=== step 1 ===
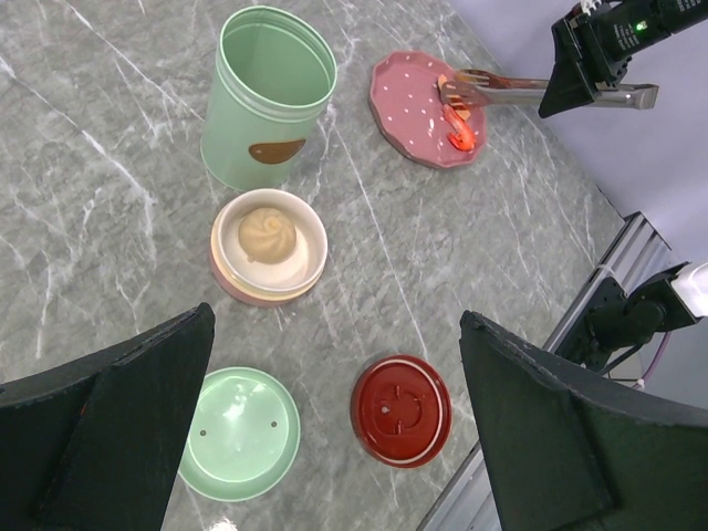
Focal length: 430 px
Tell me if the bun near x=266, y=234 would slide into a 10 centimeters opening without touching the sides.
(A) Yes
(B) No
A
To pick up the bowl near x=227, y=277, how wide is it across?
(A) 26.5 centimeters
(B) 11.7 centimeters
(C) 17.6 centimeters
B
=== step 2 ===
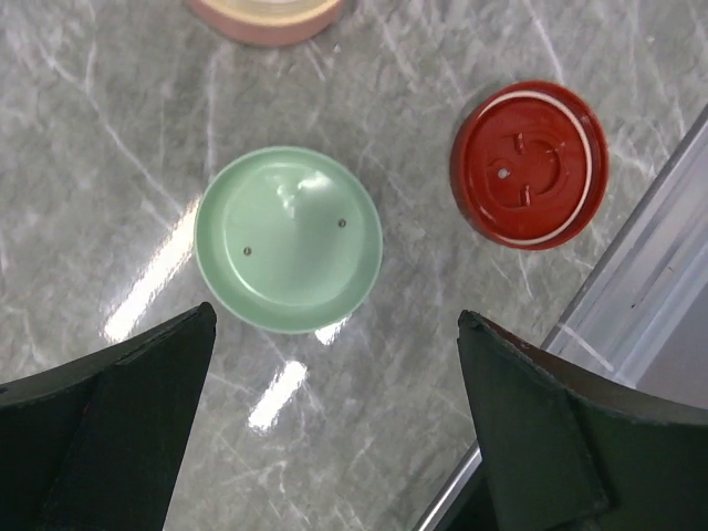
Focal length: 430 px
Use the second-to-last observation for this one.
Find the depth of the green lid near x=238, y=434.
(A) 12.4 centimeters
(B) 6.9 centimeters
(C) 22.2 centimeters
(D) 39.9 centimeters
D
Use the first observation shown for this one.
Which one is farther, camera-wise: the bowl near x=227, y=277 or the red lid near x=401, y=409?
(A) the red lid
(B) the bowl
A
